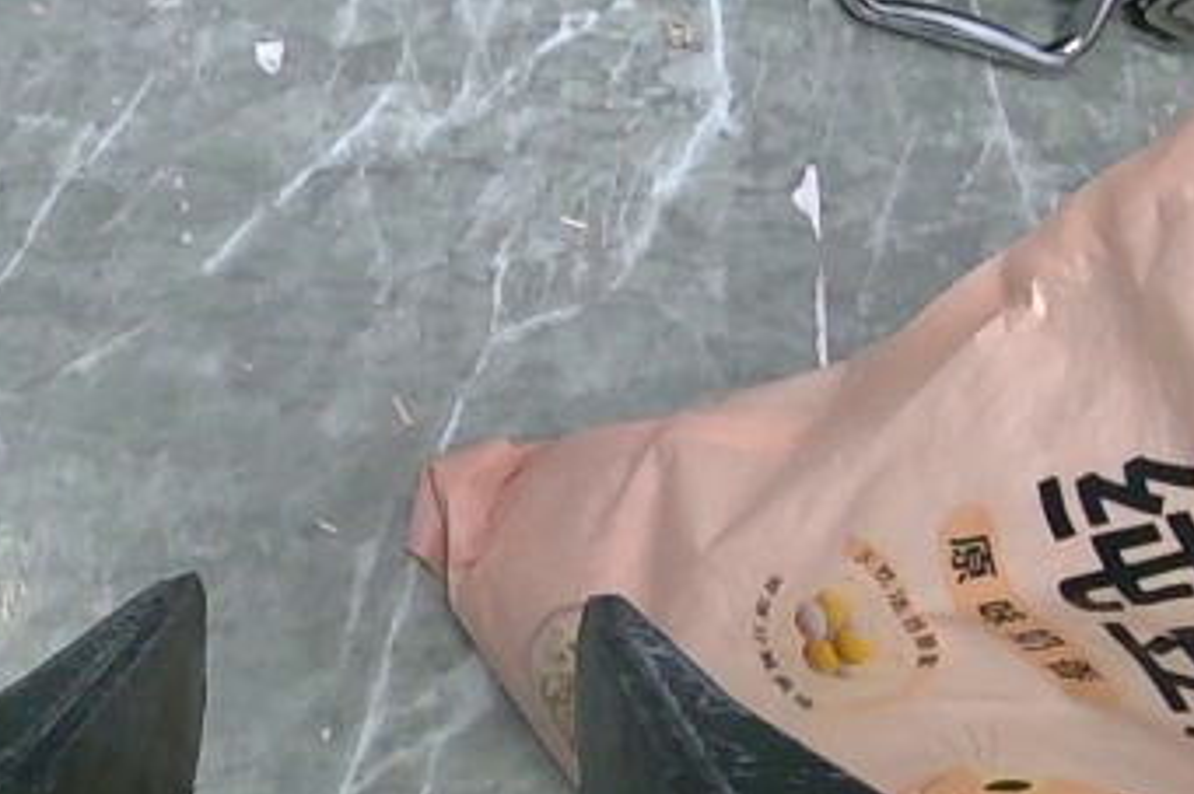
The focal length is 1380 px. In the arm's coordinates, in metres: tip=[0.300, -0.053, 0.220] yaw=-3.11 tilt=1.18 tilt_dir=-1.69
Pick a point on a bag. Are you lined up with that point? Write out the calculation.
Bag: at (1153, 564)
Spot straight below the gripper: (137, 736)
Gap right in the image ≈ 0.130 m
Gap up in the image ≈ 0.019 m
Image right, in the arm's axes = (cos(yaw), sin(yaw)) = (cos(-3.11), sin(-3.11)) = (-1.000, -0.032)
Image up, in the arm's axes = (-sin(yaw), cos(yaw)) = (0.032, -1.000)
Move = gap right * image right + gap up * image up = 0.130 * (-1.000, -0.032) + 0.019 * (0.032, -1.000) = (-0.129, -0.023) m
New position = tip + move = (0.300, -0.053) + (-0.129, -0.023) = (0.171, -0.076) m
Distance to move = sqrt((-0.129)^2 + (-0.023)^2) = 0.131 m
Lined up (within 0.02 m)? 0.131 >= 0.02, so no
